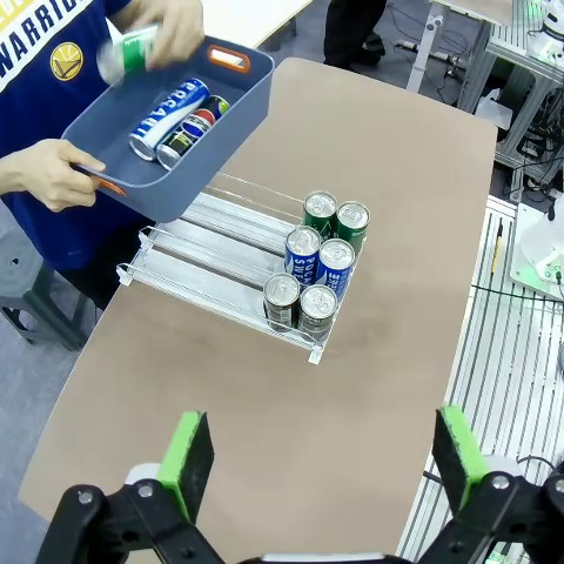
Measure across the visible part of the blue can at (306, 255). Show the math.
True span ≈ 4.6 cm
Endpoints: (286, 253), (317, 257)
Span in pixels = sqrt((317 - 286)^2 + (257 - 253)^2) = 31 px
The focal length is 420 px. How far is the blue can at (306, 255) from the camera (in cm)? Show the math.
Distance from the camera = focal length * true span / span in pixels = 420 * 4.6 / 31 = 62.3 cm
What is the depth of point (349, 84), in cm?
99.8
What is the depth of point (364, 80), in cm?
100.9
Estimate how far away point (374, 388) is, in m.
0.668
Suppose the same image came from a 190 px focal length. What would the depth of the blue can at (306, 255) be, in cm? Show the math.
Distance from the camera = focal length * true span / span in pixels = 190 * 4.6 / 31 = 28.2 cm
